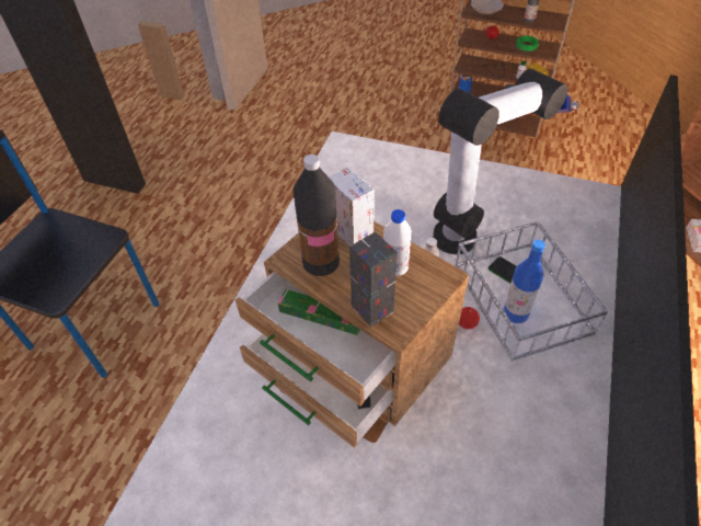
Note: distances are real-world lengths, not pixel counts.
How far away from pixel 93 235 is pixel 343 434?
1.433 m

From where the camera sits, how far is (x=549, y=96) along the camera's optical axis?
1591 millimetres

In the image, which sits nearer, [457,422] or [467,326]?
[457,422]

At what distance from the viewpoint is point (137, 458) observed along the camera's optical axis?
212.5 cm

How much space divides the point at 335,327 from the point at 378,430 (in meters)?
0.322

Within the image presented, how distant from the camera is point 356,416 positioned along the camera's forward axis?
138.1cm

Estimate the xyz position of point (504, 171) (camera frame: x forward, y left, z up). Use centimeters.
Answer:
(209.3, -56.1, 33.4)

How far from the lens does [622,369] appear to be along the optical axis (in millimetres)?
1453

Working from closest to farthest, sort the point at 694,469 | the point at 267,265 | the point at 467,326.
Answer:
the point at 694,469
the point at 267,265
the point at 467,326

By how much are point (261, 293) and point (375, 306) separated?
32.0 cm

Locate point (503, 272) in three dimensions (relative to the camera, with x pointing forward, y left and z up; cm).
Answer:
(177.7, -47.3, -2.9)

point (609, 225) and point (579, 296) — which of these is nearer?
point (579, 296)

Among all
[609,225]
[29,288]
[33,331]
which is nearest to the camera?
[609,225]

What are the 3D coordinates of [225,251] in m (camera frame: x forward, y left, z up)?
(2.780, 0.608, 0.056)

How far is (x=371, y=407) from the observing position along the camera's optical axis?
1396 mm

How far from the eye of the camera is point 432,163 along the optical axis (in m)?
2.130

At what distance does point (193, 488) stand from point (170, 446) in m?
0.129

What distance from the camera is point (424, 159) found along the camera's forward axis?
214.7 cm

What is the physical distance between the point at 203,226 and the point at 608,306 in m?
1.949

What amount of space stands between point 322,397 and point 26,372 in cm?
159.4

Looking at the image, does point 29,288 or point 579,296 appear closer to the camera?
point 579,296

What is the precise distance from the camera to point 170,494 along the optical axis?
137.1 cm

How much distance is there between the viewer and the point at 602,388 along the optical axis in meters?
1.524
